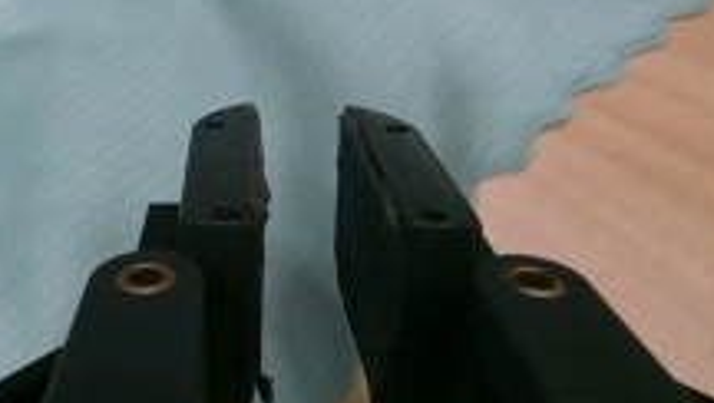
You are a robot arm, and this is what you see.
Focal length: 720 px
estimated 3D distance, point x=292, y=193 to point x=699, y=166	7.8 centimeters
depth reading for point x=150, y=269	7.0 centimeters
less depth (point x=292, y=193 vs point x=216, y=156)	Point x=216, y=156
